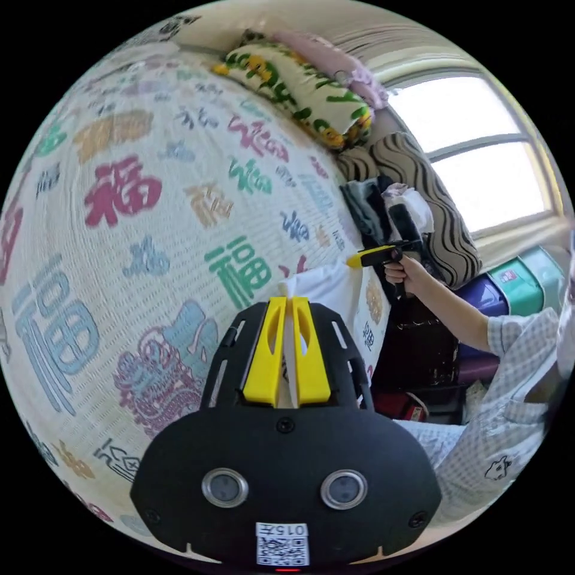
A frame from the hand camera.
- depth from camera for the surface at 265,204
Measure in inches. Leave out the unit.
= 11.7
- depth from camera for the surface at 209,157
Measure in inches. Leave out the unit.
= 8.9
- depth from camera for the surface at 327,354
Measure in inches. Leave out the unit.
= 3.0
- depth from camera for the surface at 187,265
Measure in inches. Leave out the unit.
= 7.4
- depth from camera for the surface at 259,176
Measure in inches. Leave out the unit.
= 11.9
- depth from camera for the surface at 217,277
Measure in inches. Leave out the unit.
= 8.4
